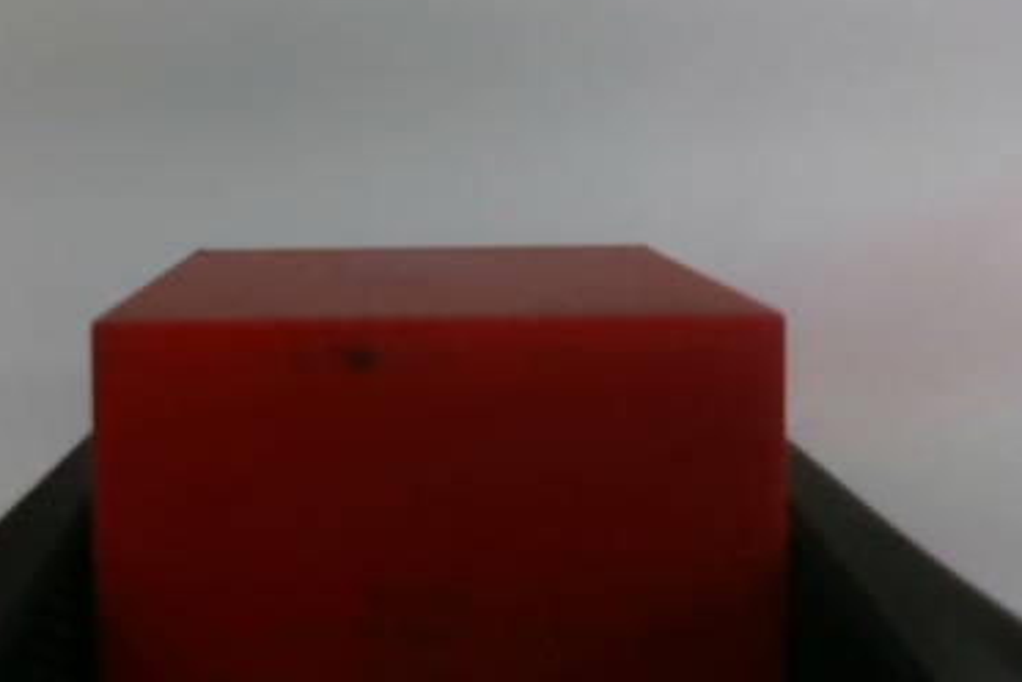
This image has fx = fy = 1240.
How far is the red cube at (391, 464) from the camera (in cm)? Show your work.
True span ≈ 5.4 cm
Edge pixels: (94, 464), (784, 464)
Span in pixels = 784 − 94 = 690 px
Depth = focal length × true span ÷ span in pixels = 1240 × 5.4 ÷ 690 = 9.7 cm
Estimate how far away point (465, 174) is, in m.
0.258
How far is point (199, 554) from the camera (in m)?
0.094
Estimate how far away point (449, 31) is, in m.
0.260
